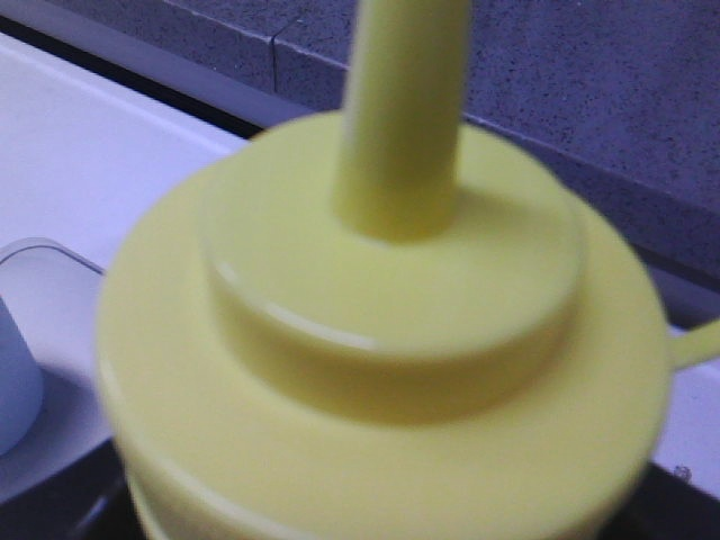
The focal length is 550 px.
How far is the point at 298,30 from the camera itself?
34.7cm

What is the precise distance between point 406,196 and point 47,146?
0.422 meters

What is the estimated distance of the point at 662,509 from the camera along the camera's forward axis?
0.065m

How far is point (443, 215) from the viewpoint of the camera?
0.207 ft

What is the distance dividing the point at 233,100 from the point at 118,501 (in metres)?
0.383

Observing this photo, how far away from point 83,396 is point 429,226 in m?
0.247

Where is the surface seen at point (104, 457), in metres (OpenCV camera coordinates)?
(-0.034, 0.027, 0.074)

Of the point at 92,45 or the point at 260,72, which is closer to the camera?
the point at 260,72

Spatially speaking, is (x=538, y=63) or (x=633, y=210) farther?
(x=538, y=63)

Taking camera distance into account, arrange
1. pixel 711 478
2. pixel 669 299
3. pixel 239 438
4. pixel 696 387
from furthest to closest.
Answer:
pixel 669 299, pixel 696 387, pixel 711 478, pixel 239 438

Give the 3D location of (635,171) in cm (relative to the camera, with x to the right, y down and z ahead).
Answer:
(14.5, -4.5, 29.2)

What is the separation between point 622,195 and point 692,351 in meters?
0.234

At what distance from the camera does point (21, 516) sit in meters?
0.062

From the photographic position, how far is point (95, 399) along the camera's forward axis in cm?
25.8

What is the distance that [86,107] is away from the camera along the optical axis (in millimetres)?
434

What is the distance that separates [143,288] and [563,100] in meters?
0.312

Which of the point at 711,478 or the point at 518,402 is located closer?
the point at 518,402

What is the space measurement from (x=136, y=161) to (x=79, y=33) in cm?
13.6

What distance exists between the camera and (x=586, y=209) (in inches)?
3.10

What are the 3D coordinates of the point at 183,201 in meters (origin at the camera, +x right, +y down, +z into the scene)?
(-0.024, -0.008, 0.077)

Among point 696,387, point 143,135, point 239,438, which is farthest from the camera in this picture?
point 143,135

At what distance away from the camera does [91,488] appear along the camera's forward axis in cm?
6.8

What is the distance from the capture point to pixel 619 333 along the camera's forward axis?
0.066 metres
